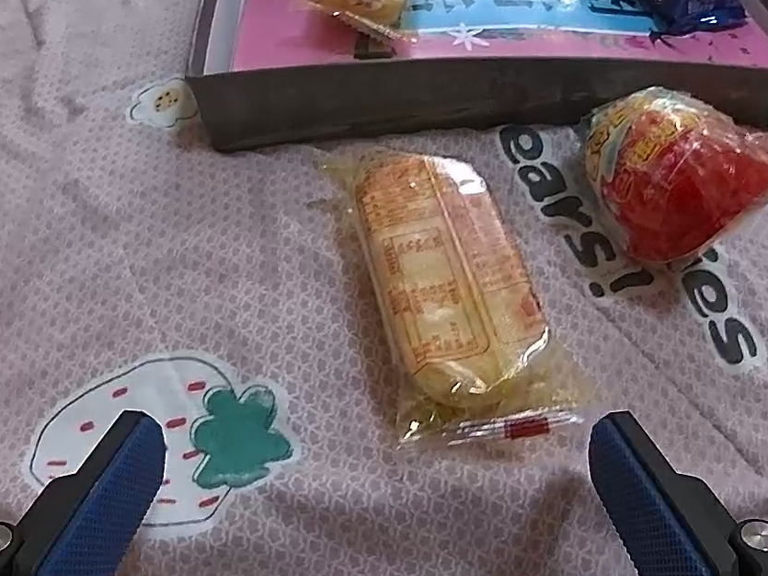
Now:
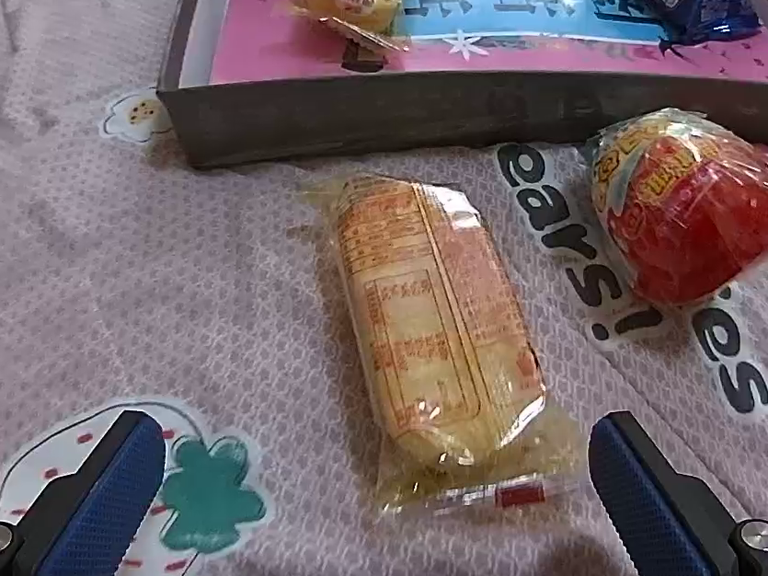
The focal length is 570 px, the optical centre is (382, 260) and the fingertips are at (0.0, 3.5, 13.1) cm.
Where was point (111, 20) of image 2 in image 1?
[133, 16]
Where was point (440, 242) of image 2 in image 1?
[449, 205]
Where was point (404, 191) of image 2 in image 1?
[415, 163]
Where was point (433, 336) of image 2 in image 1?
[445, 284]
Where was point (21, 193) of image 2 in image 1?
[54, 173]
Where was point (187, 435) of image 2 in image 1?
[217, 385]
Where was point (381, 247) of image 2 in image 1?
[396, 210]
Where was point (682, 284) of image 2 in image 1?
[669, 242]
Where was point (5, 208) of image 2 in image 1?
[38, 187]
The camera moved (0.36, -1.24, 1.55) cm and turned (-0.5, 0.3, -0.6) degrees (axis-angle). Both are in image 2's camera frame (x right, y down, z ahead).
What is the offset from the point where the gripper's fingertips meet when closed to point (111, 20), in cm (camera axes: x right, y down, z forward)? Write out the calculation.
In image 1: (133, 16)
Lens distortion: too large to triangulate
Estimated depth ≈ 24.0 cm
Right of the camera ≈ -13.3 cm
Down from the camera ≈ -11.8 cm
From the fingertips = (right, down, depth) − fingertips = (-13.3, -11.8, 24.0) − (0.0, 3.5, 13.1) = (-13.3, -15.3, 10.9) cm
Is that point where the fingertips would close? no
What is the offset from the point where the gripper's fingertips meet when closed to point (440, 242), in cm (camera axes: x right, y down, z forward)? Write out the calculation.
In image 1: (449, 205)
Lens distortion: small
Corrected for the turn = (449, 205) rotated by (0.5, -0.3, 0.6) degrees = (447, 201)
Parallax in y = 201 − 242 = -41 px
Pixels from centre = 201 − 260 = -59 px
Depth = (focal length × move down − pixels from centre × move ahead) ÷ parallax = (570 × (-1.24) − (-59) × 1.55) ÷ (-41) = (-706.8 − (-91.45)) ÷ (-41) = -615.35 ÷ (-41) = 15.0 cm
Right of the camera = (x − centre x) × depth ÷ focal length = (440 − 382) × 15.0 ÷ 570 = 1.5 cm
Down from the camera = (y − centre y) × depth ÷ focal length = (242 − 260) × 15.0 ÷ 570 = -0.5 cm
From the fingertips = (right, down, depth) − fingertips = (1.5, -0.5, 15.0) − (0.0, 3.5, 13.1) = (1.5, -4.0, 1.9) cm
Is that point where the fingertips would close? no
